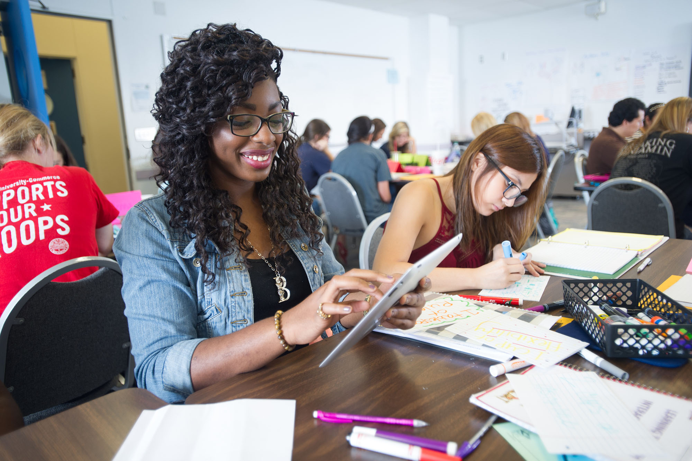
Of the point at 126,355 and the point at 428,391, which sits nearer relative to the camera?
the point at 428,391

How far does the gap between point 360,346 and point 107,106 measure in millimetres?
5034

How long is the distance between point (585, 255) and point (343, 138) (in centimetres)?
508

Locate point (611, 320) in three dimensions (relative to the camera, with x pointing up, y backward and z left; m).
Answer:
(-0.17, -0.88, -0.51)

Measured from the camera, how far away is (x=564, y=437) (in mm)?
551

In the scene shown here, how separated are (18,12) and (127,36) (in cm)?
171

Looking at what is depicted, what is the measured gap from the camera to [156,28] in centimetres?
442

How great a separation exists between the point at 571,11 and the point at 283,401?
7569 millimetres

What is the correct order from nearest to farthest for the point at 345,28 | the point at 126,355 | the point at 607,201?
1. the point at 126,355
2. the point at 607,201
3. the point at 345,28

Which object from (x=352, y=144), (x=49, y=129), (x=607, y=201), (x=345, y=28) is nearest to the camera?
(x=49, y=129)

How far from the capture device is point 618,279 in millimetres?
1022

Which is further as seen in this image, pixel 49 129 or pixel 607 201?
pixel 607 201

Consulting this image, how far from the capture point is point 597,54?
6.39 meters

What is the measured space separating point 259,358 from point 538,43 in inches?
295

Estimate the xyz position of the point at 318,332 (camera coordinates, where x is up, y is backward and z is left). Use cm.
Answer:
(-18, -81, 5)

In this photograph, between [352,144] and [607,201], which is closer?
[607,201]

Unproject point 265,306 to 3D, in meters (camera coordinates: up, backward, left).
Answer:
(-0.17, -1.04, 0.18)

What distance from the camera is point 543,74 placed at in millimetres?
6898

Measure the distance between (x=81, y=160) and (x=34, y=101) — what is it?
304 cm

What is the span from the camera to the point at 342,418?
620mm

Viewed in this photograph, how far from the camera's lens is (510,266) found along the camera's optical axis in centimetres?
120

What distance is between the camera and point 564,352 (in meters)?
0.77

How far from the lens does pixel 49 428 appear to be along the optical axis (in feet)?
2.14
